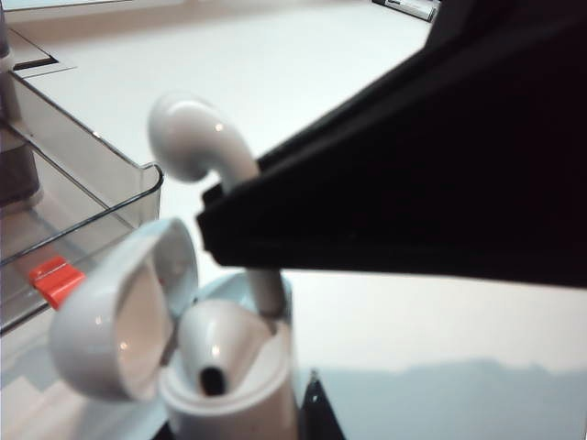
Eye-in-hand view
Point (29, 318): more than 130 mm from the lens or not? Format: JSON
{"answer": true}
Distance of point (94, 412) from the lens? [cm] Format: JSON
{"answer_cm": 20.8}
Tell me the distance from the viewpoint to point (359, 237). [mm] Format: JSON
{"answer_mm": 67}
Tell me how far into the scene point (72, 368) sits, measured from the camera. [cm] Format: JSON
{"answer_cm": 6.0}
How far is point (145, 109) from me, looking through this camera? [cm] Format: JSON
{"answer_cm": 41.7}
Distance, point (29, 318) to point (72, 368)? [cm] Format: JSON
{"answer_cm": 14.6}
